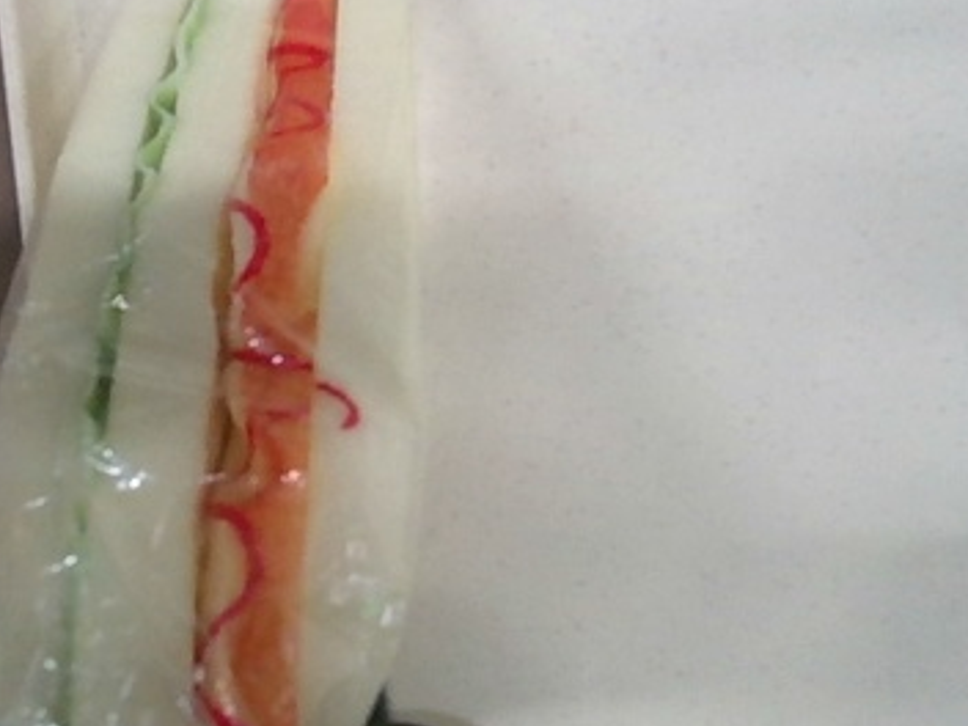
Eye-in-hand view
The tray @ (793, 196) — how much sideways and how much up or down to line up, in millimeters? Reply in plain English.

That's 89 millimeters to the right and 69 millimeters up.

The sandwich: nearer than 120 millimeters to the end effector's fingertips? (Y/N)

Y.

From the tips of the fingers, how far forward along the approach axis is the tray, in millimeters? Reply in plain English.

It's 37 millimeters.

